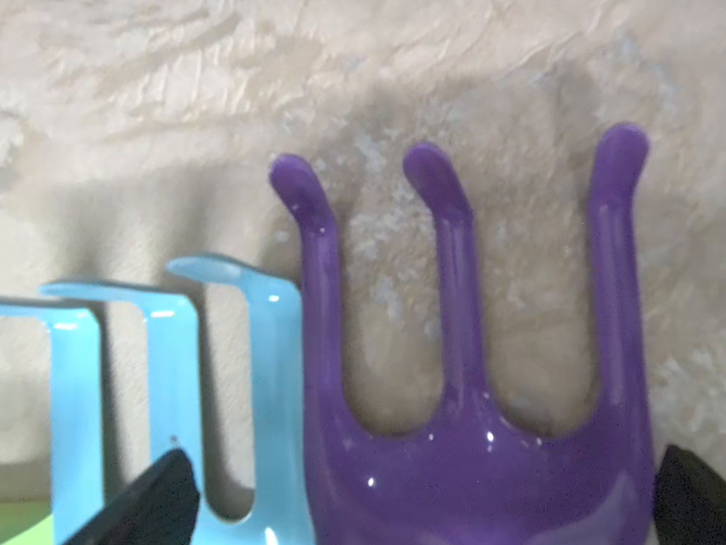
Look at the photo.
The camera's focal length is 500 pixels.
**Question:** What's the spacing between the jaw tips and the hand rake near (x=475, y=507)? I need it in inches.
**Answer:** Approximately 0.4 in

